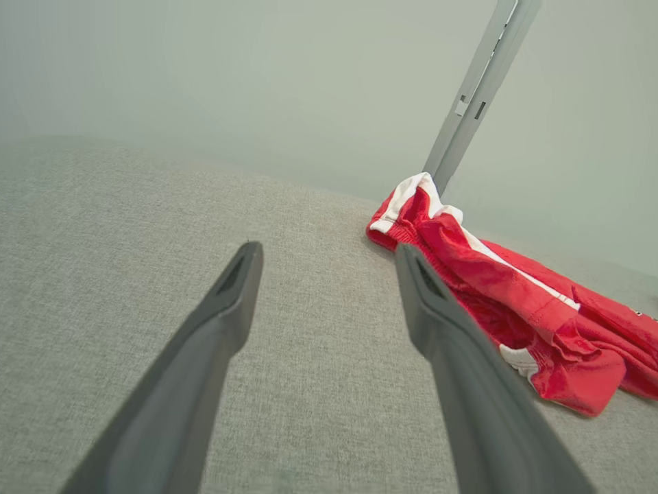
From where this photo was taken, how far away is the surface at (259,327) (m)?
0.227 m.
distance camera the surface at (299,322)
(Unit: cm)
24.0 cm.
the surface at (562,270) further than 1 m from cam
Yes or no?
No.
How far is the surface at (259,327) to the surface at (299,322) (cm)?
2.9 cm.
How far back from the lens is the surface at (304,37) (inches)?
23.1 in.
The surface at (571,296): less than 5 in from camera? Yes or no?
No.
